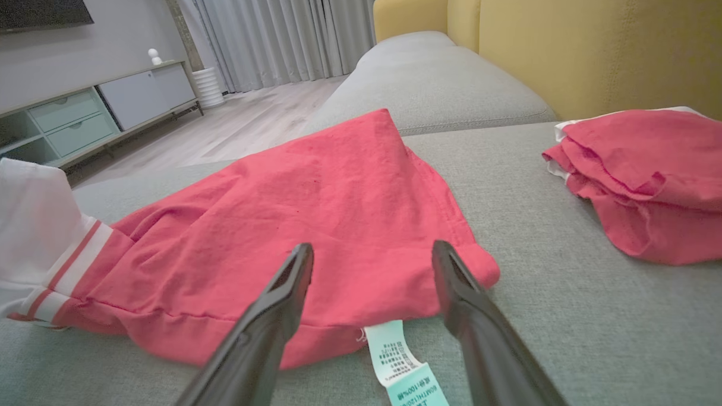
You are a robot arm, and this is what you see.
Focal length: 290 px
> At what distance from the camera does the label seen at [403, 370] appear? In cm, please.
Depth: 14.0 centimeters.
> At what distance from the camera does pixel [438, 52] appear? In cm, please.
Depth: 121.2 centimeters.
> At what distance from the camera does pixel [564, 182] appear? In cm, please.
Depth: 26.0 centimeters.
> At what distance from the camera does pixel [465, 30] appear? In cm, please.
Depth: 159.4 centimeters.
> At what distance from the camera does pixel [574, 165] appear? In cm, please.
Depth: 23.4 centimeters.
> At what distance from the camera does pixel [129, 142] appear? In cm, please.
Depth: 248.5 centimeters.
